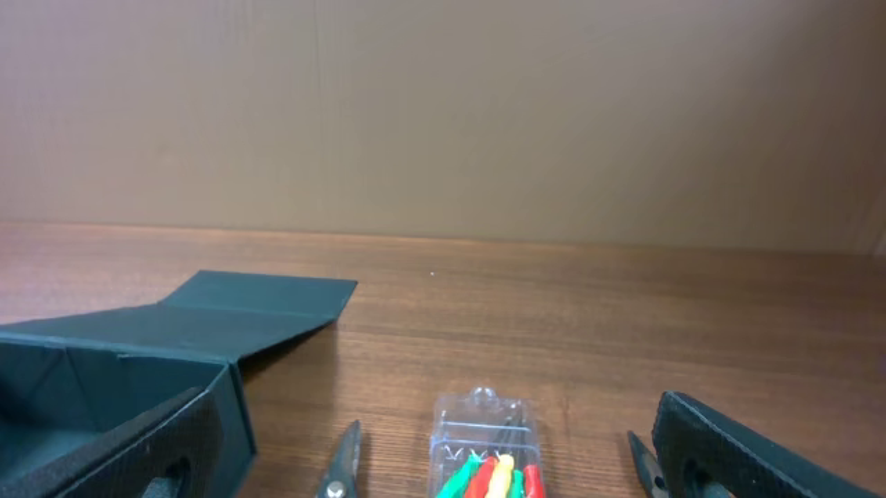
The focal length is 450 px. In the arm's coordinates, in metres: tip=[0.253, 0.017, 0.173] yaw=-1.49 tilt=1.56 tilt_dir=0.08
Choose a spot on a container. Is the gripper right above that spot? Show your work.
Container: pixel (125, 367)
Going straight down, the gripper lands: below the image
Offset right in the image: about -0.204 m
Offset up in the image: about 0.154 m
Image right, in the arm's axes = (cos(yaw), sin(yaw)) = (cos(-1.49), sin(-1.49)) = (0.081, -0.997)
Image up, in the arm's axes = (-sin(yaw), cos(yaw)) = (0.997, 0.081)
Move = offset right * image right + offset up * image up = -0.204 * (0.081, -0.997) + 0.154 * (0.997, 0.081) = (0.137, 0.216) m
New position = tip + move = (0.253, 0.017) + (0.137, 0.216) = (0.390, 0.233) m
Length of the move = sqrt(0.137^2 + 0.216^2) = 0.256 m
Lined up (within 0.02 m)? 0.256 >= 0.02, so no
